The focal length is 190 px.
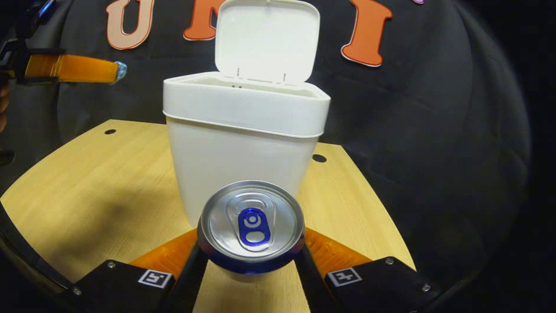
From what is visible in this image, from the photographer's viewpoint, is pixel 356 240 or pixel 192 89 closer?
pixel 192 89

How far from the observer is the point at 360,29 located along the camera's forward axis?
42.2 centimetres

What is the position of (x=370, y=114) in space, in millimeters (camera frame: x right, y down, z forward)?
(355, -168, 634)

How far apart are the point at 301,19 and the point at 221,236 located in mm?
371

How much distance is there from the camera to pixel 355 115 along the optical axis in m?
0.64

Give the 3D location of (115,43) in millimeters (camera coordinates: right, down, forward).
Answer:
(-604, -504, 391)

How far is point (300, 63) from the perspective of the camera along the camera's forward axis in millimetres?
305

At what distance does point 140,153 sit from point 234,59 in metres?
0.42

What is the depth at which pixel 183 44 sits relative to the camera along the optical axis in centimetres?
45.5

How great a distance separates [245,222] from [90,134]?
0.83m

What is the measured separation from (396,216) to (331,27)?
0.86 m

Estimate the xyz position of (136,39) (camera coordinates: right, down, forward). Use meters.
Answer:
(-0.488, -0.482, 0.405)

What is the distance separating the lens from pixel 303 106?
0.561ft

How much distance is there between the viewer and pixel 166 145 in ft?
1.75

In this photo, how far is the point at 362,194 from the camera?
0.47 m

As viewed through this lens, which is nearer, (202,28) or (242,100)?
(242,100)

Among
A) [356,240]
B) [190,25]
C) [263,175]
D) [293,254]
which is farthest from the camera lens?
[190,25]

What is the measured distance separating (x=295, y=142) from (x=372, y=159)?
676mm

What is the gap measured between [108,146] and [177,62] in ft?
1.36

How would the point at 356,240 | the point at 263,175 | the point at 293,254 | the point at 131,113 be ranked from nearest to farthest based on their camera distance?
the point at 293,254 → the point at 263,175 → the point at 356,240 → the point at 131,113

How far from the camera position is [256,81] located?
33.6 centimetres

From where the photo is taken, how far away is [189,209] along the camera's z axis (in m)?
0.28
